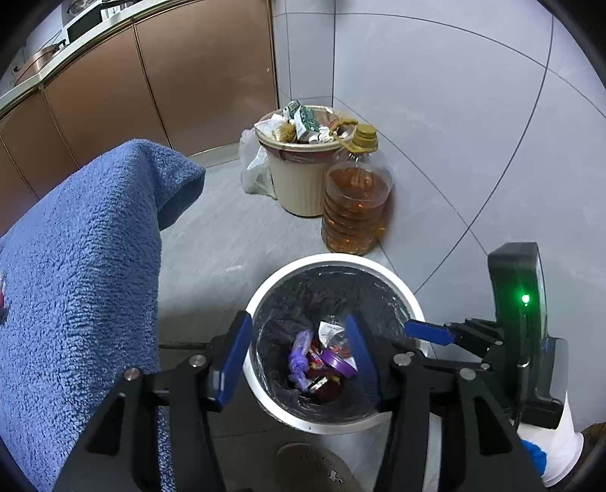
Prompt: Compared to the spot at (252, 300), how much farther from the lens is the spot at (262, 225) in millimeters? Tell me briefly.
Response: My estimate is 423 millimetres.

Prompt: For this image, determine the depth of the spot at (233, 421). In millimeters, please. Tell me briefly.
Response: Around 413 millimetres.

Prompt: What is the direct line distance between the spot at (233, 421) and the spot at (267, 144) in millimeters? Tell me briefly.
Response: Somewhere around 658 millimetres.

